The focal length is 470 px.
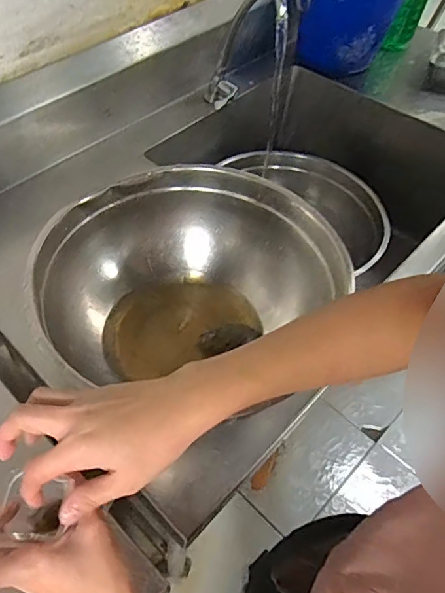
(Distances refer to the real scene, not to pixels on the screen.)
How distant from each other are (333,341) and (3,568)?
27.3cm

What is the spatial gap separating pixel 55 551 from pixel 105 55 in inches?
29.29

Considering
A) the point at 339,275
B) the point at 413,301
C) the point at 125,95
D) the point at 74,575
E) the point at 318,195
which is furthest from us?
the point at 318,195

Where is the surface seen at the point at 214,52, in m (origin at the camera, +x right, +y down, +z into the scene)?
(-0.022, -0.483, 0.927)

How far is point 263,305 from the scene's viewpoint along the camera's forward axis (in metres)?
0.634

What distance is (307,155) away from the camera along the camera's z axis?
1.054 meters

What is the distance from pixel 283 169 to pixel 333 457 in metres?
0.867

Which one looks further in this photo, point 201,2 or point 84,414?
point 201,2

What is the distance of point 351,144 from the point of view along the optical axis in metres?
1.051

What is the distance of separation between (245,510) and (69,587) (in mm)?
1090

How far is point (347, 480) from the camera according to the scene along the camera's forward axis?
1415 mm

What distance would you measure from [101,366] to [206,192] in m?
0.257

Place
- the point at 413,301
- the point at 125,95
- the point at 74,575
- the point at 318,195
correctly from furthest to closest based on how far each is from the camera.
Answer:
1. the point at 318,195
2. the point at 125,95
3. the point at 413,301
4. the point at 74,575

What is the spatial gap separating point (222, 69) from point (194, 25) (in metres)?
0.093

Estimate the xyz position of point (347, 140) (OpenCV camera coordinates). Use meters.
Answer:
(0.257, -0.334, 1.048)

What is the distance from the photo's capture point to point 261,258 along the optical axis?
2.048 ft

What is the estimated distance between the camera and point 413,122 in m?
0.987

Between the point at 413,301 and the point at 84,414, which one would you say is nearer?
the point at 84,414

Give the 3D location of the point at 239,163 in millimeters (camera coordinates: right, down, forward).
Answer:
(29, -287, 1025)

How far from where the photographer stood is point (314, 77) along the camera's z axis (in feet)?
3.319

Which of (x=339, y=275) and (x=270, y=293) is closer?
(x=339, y=275)

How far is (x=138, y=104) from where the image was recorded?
0.857 metres

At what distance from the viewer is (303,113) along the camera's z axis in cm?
103.3
